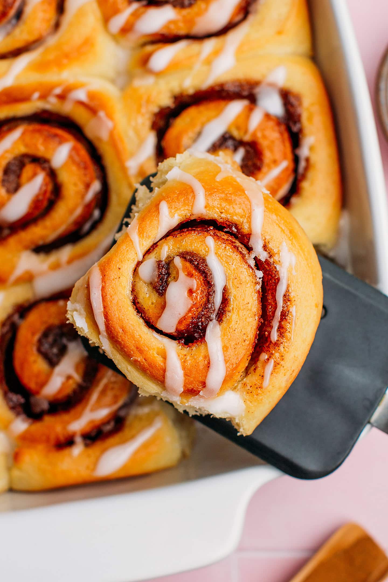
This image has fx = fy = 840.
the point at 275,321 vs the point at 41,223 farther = point at 41,223
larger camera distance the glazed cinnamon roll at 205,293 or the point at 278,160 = point at 278,160
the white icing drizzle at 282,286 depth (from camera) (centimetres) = 27.4
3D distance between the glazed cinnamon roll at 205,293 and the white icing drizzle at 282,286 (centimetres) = 2.6
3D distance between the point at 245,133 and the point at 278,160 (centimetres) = 1.7
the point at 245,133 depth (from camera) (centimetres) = 33.7
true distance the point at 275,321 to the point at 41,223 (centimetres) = 12.0
